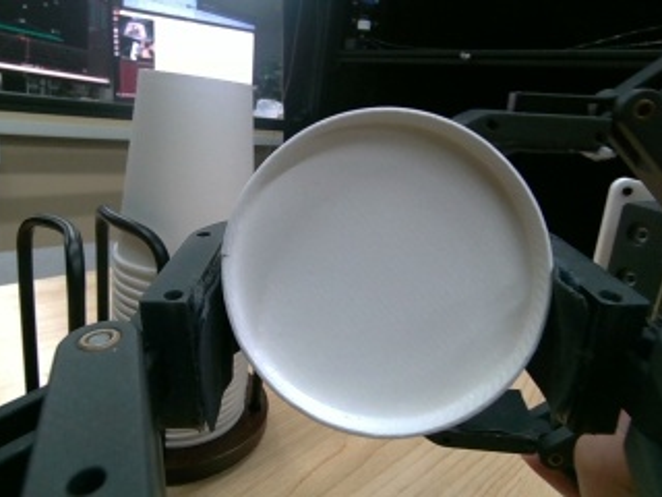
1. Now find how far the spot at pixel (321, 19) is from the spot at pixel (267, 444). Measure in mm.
Around 1326 mm, point to point.
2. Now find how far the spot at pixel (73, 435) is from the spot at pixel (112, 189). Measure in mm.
Around 1650 mm, point to point.
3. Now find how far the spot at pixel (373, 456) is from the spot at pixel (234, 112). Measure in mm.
Around 207 mm, point to point.
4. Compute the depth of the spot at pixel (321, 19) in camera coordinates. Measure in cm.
Roughly 132.4 cm from the viewpoint.
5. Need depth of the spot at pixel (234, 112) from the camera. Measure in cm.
Depth: 20.4 cm.
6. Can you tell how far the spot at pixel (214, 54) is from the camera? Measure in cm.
I'd say 197.7 cm.
